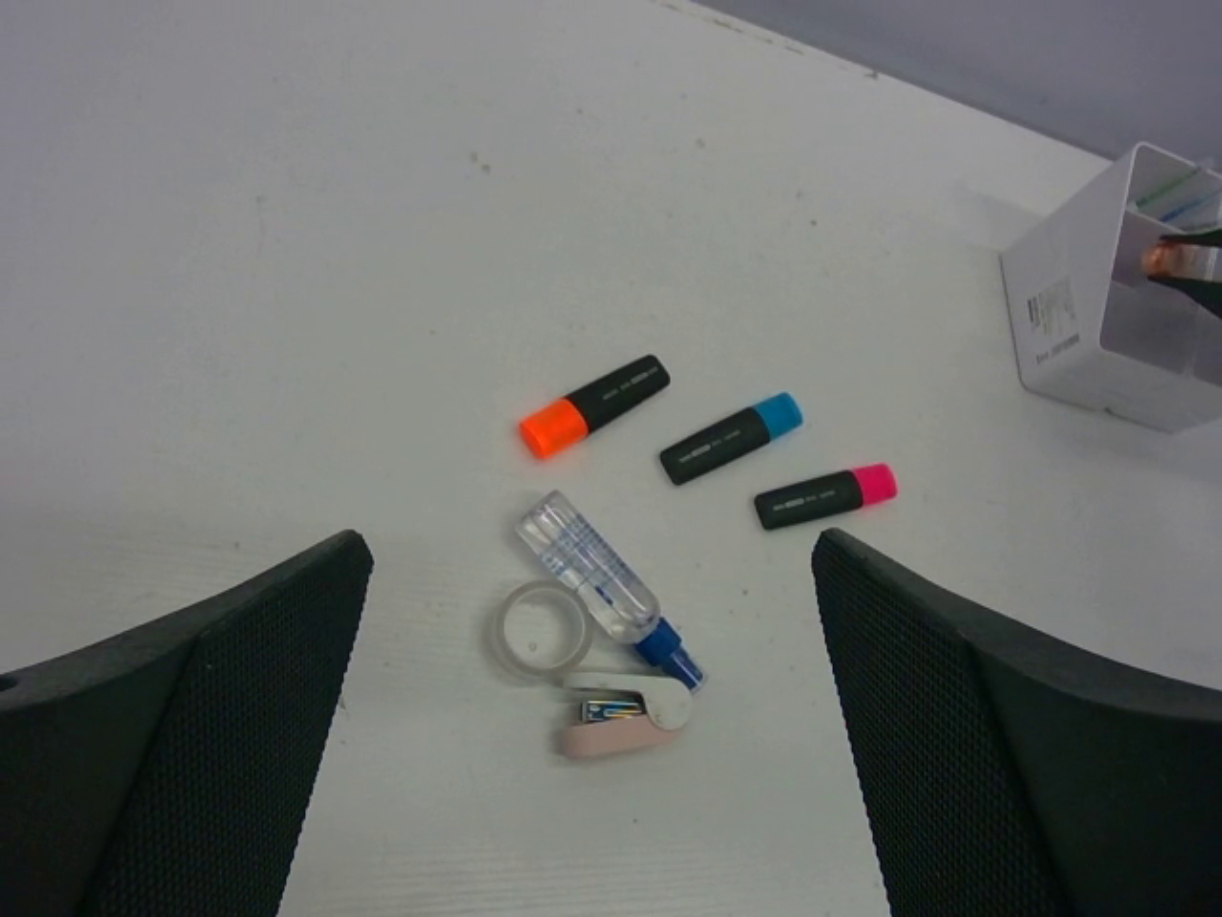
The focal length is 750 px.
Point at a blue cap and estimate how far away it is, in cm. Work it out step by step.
Position in the image: (663, 650)
Opposite edges: (650, 634), (700, 684)
Apparent size = √((700 − 650)² + (684 − 634)²) = 71 px
True size ≈ 3.8 cm
Depth = focal length × true size ÷ apparent size = 750 × 3.8 ÷ 71 = 40.1 cm
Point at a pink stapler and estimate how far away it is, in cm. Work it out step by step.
Position in the image: (631, 711)
Opposite edges: (581, 714), (690, 714)
Apparent size = 690 − 581 = 109 px
True size ≈ 5.6 cm
Depth = focal length × true size ÷ apparent size = 750 × 5.6 ÷ 109 = 38.5 cm
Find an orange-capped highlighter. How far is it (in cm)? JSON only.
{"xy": [587, 409], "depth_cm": 43.5}
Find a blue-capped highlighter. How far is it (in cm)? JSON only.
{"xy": [753, 428], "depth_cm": 47.3}
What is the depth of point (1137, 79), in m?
0.746
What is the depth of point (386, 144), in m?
0.470
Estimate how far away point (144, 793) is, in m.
0.081
